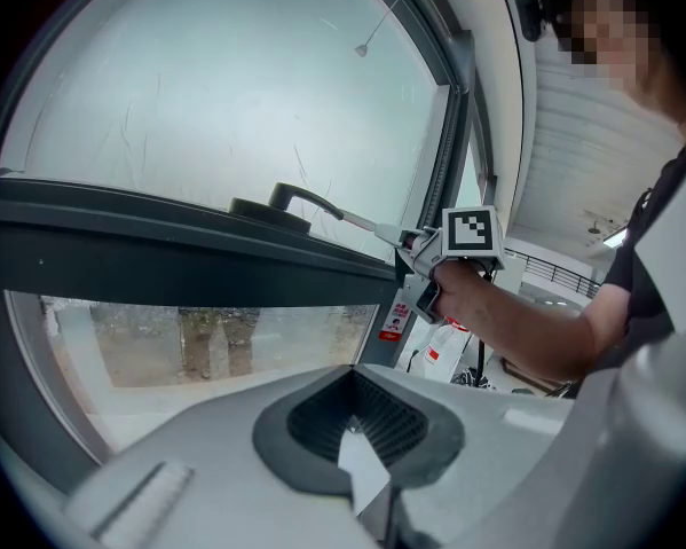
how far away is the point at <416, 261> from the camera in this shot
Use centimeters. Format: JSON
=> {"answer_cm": 23.3}
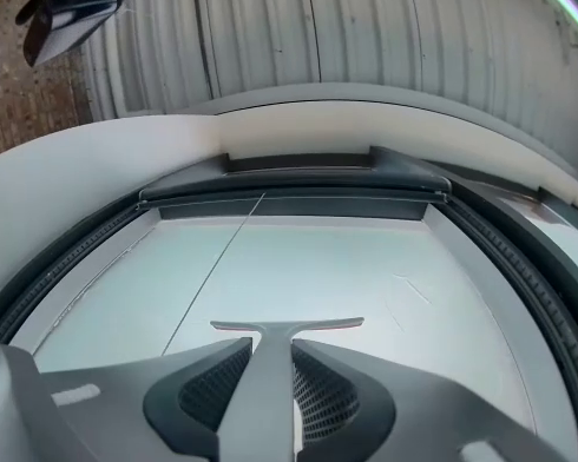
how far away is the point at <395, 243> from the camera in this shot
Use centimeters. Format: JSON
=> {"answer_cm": 33.8}
